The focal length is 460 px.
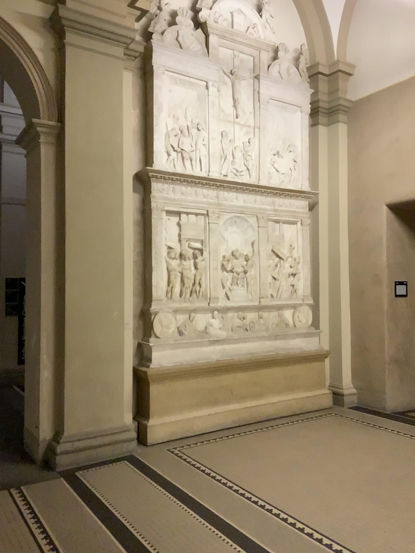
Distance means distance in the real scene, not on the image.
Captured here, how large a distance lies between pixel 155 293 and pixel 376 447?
8.84 feet

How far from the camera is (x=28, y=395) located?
14.3 feet

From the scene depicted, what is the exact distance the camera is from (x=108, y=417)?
4.50m

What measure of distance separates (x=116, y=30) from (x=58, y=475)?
4.19 metres

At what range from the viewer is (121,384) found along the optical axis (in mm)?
4598

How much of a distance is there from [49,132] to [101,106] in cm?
58

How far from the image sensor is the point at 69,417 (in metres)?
4.29

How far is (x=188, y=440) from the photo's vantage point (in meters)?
4.77

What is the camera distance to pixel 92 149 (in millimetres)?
4508

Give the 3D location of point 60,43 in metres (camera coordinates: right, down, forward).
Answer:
(-1.39, -2.16, 4.39)

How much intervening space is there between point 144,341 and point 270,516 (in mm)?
2246

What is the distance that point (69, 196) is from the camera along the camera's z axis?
4398mm

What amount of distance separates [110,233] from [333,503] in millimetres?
3052

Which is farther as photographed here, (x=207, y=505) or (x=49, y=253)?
(x=49, y=253)

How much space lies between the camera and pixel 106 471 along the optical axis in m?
4.02

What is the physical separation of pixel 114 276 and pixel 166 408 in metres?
1.51

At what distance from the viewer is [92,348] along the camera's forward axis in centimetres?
445

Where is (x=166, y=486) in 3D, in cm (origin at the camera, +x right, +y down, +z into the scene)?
(-32, 172, 369)

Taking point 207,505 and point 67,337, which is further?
point 67,337

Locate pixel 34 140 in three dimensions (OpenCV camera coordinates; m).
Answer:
(-1.65, -1.25, 4.44)
